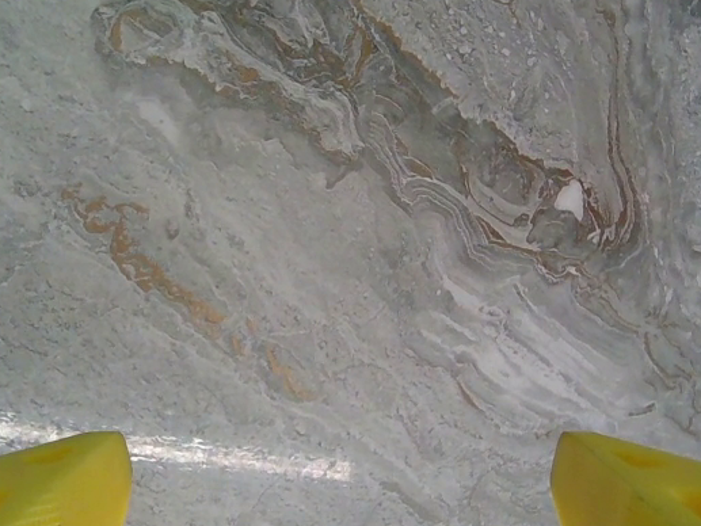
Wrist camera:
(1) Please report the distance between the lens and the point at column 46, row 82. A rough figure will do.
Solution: ~16 cm
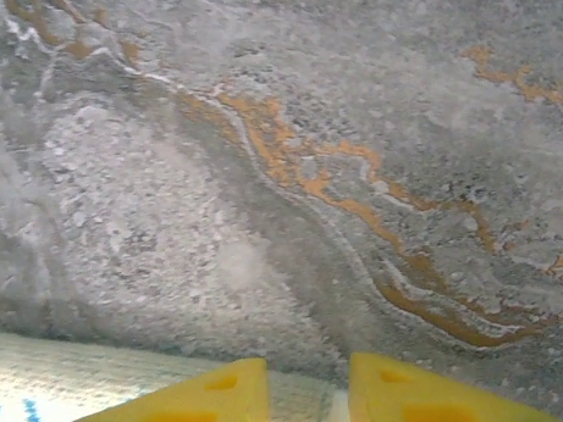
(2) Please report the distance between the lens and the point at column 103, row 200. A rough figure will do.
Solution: ~13 cm
